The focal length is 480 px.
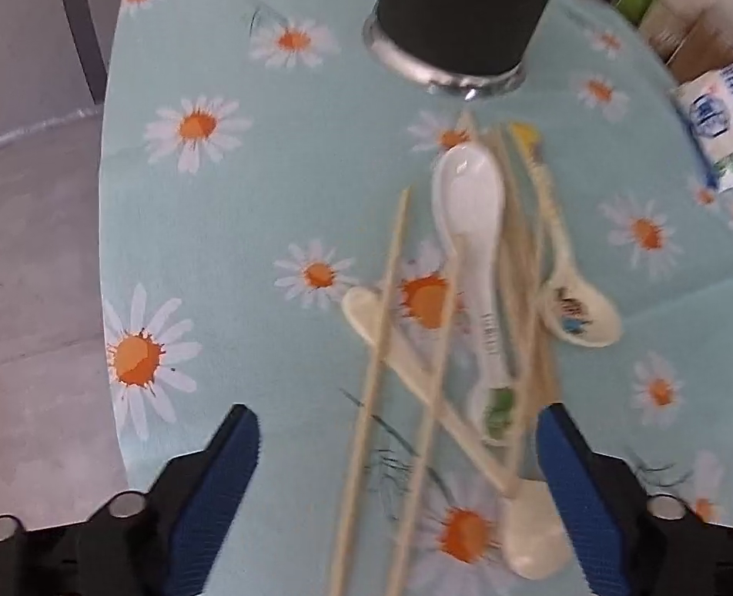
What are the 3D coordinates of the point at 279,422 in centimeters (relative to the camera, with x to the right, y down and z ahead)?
(-3.6, 5.1, 18.9)

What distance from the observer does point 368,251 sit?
0.23 meters

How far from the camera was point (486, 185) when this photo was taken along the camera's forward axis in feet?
0.74

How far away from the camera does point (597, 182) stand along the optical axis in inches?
10.75

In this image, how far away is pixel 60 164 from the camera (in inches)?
49.16

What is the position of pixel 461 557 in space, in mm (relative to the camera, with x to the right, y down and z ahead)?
(38, 108, 174)

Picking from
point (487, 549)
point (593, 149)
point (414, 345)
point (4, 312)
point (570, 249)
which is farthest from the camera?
point (4, 312)

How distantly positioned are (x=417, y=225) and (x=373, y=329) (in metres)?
0.06

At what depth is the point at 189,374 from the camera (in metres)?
0.19

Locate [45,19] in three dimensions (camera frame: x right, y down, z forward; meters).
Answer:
(-0.924, -0.768, 0.939)

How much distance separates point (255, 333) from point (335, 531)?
9.0cm

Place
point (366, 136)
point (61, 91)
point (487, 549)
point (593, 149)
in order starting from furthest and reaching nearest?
1. point (61, 91)
2. point (593, 149)
3. point (366, 136)
4. point (487, 549)

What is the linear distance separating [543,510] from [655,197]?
0.745 ft

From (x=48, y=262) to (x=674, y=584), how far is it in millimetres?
1434

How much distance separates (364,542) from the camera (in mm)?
172

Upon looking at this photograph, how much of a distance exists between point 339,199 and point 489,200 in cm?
7.5

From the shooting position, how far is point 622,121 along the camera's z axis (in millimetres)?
307

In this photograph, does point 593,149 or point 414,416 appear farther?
point 593,149

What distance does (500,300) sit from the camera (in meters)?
0.23

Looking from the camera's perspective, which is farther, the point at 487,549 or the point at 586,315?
the point at 586,315

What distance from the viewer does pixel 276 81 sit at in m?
0.27

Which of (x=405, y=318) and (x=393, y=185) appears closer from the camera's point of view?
(x=405, y=318)

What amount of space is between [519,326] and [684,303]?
12.3cm
